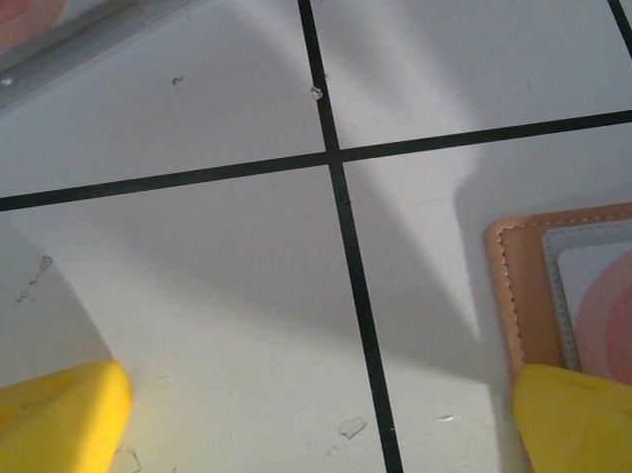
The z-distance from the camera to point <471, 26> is 12 cm.
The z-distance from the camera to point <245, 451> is 9 cm.
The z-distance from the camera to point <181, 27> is 12 cm.
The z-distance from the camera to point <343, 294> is 10 cm.
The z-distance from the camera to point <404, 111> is 12 cm.
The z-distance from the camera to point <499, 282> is 10 cm.
